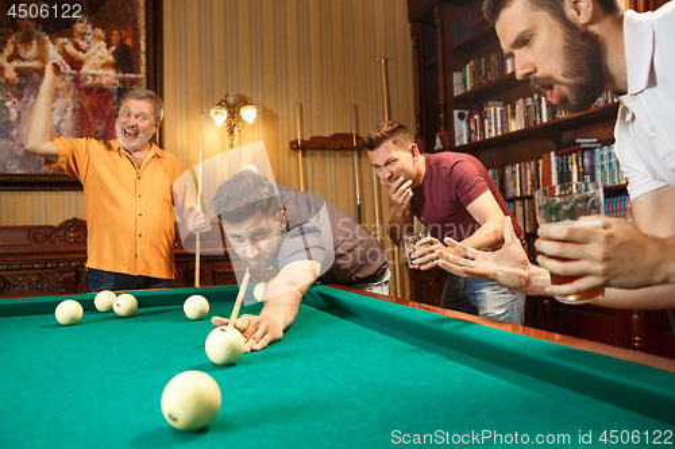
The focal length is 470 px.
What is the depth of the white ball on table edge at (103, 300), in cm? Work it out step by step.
Endpoints: (94, 298), (115, 298)
Real span ≈ 8.1 cm
Apparent span = 115 - 94 = 21 px
Distance from the camera = focal length × real span / apparent span = 470 × 8.1 / 21 = 181.3 cm
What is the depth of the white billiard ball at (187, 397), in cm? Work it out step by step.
Endpoints: (160, 400), (221, 400)
Real span ≈ 9.2 cm
Apparent span = 221 - 160 = 61 px
Distance from the camera = focal length × real span / apparent span = 470 × 9.2 / 61 = 70.9 cm
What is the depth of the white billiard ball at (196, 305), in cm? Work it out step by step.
Endpoints: (183, 307), (209, 307)
Real span ≈ 9.1 cm
Apparent span = 209 - 183 = 26 px
Distance from the camera = focal length × real span / apparent span = 470 × 9.1 / 26 = 164.5 cm
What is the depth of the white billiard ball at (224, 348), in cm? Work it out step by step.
Endpoints: (205, 345), (244, 345)
Real span ≈ 8.8 cm
Apparent span = 244 - 205 = 39 px
Distance from the camera = focal length × real span / apparent span = 470 × 8.8 / 39 = 106.1 cm
